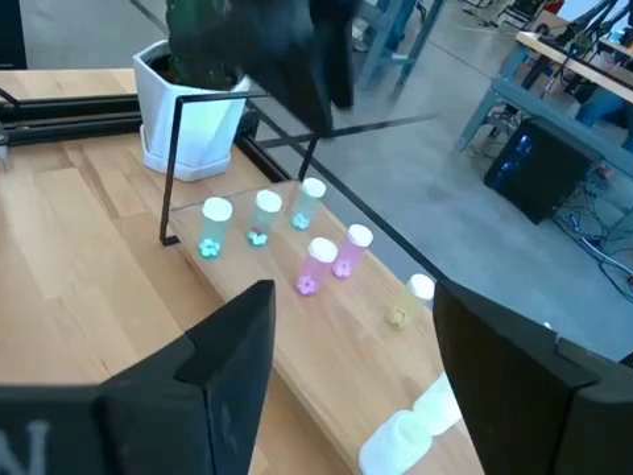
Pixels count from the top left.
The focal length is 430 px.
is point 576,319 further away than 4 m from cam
no

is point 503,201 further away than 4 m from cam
no

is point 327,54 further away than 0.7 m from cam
no

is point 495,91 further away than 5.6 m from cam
no

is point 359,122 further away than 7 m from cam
no

